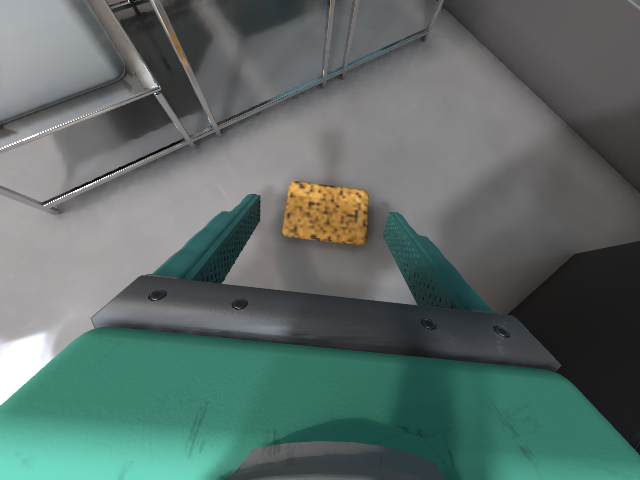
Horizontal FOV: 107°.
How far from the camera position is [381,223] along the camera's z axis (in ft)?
0.82

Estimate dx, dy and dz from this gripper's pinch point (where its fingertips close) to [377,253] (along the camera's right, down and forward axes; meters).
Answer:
(0.055, 0.035, 0.033)

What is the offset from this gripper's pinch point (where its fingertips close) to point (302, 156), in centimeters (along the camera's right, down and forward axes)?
(-2.3, -7.2, 5.7)

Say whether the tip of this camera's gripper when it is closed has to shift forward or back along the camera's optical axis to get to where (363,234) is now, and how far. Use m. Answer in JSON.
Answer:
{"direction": "forward", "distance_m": 0.022}

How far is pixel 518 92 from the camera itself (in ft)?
1.04

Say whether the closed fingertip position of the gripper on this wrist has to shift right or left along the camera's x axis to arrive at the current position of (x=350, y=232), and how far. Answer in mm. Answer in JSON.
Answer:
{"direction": "right", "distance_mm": 26}

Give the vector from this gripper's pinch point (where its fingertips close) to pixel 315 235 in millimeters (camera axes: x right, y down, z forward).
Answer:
(-8, 17, 19)

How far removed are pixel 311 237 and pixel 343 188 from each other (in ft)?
0.20

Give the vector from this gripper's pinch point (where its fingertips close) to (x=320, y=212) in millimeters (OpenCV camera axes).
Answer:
(-3, -6, 24)

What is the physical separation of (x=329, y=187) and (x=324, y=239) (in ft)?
0.18

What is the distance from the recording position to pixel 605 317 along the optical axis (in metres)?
0.16

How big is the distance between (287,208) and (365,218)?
0.254 ft

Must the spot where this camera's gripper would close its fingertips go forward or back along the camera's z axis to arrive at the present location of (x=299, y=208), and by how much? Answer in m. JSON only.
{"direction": "forward", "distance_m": 0.024}

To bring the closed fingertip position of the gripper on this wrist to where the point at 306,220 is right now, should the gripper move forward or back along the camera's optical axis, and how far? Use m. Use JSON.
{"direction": "forward", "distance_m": 0.021}

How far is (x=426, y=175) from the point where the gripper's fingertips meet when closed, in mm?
144

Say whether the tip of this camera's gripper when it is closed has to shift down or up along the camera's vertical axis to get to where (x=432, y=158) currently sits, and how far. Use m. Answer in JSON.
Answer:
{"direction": "up", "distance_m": 0.075}

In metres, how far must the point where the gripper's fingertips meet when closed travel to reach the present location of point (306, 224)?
0.03

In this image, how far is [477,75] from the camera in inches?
12.61

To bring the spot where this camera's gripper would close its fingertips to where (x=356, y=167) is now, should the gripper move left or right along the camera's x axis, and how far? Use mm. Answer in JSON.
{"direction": "right", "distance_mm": 38}

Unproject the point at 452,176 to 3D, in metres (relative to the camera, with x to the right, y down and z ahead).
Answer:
(0.152, -0.073, 0.272)
